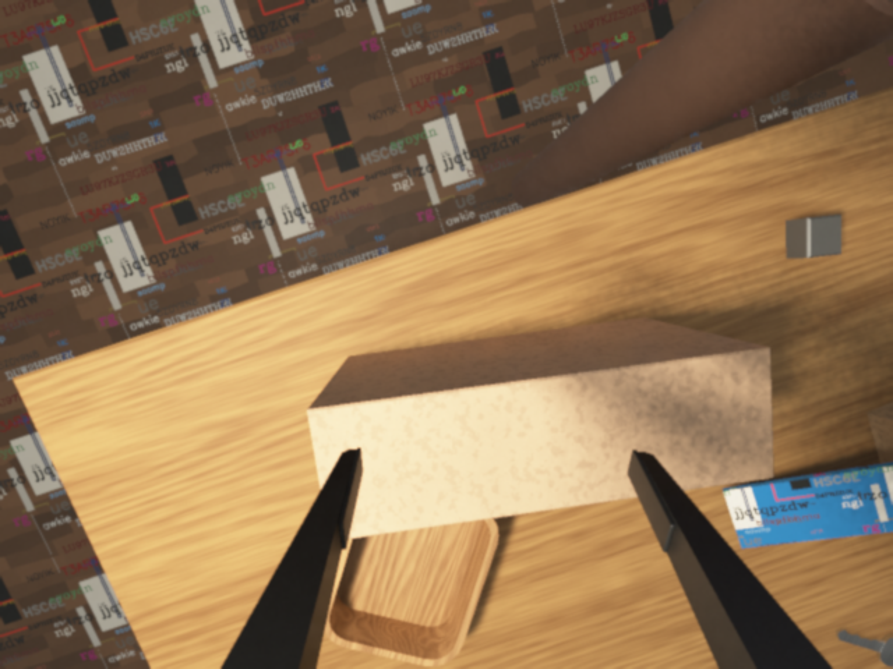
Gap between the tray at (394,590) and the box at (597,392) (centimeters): 1.5 cm
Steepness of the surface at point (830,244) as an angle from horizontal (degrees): 0 degrees
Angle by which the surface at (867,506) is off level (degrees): 23 degrees
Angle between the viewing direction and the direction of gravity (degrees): 9 degrees
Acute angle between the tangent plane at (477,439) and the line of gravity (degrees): 90 degrees
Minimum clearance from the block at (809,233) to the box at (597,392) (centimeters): 8.8 cm
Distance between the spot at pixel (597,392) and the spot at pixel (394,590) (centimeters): 19.7 cm
